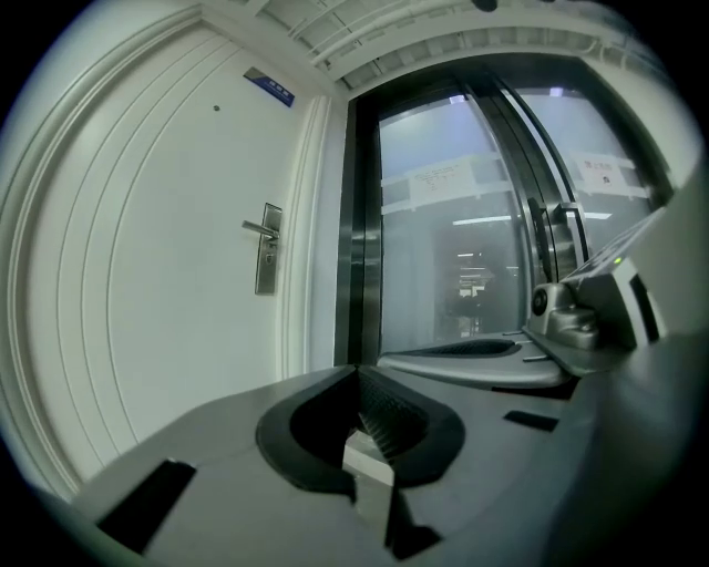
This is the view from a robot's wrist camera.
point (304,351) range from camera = 24 in.
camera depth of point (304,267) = 24 in.
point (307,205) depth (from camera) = 25 in.
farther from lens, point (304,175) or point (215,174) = Point (304,175).
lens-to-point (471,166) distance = 24 in.
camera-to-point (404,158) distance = 32 in.
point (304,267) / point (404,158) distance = 33 in.
